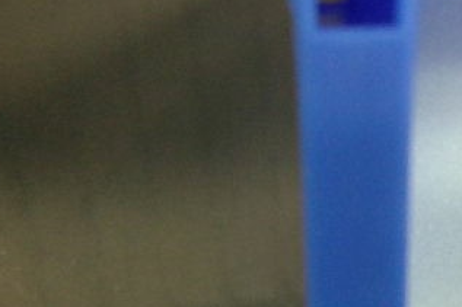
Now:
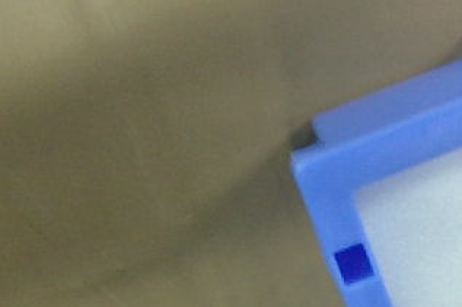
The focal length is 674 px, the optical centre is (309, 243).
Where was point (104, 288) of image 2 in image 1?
out of view
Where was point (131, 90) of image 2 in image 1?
out of view
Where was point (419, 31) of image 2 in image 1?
out of view
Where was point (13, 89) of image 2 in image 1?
out of view
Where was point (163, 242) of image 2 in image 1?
out of view
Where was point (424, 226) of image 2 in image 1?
hidden
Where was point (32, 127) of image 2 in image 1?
out of view
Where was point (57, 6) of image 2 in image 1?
out of view
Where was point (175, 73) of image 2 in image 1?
out of view
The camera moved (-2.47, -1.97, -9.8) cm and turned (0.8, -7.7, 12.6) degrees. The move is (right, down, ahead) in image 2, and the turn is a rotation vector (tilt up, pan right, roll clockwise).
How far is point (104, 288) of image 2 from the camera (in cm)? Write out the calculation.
Match in image 1: out of view, so can't triangulate
Depth ≈ 31.5 cm
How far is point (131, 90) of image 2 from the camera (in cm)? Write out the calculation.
Match in image 1: out of view, so can't triangulate
Depth ≈ 28.9 cm
